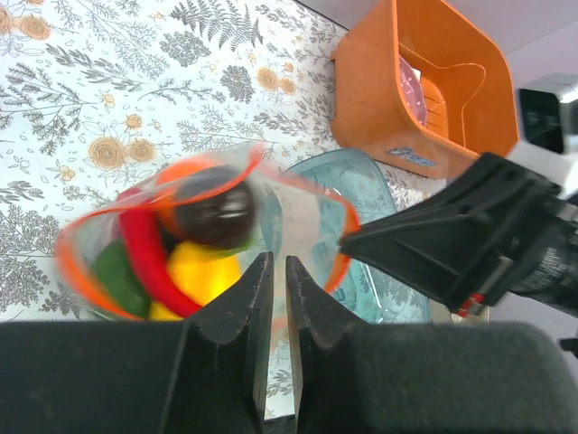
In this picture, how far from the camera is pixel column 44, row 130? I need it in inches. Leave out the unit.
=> 15.5
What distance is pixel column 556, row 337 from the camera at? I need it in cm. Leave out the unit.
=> 66.4
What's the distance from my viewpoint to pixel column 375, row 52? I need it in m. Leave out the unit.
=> 0.555
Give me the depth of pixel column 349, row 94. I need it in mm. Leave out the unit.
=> 606
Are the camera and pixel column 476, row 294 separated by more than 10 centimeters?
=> Yes.
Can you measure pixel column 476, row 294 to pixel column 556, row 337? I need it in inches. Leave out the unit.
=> 24.3
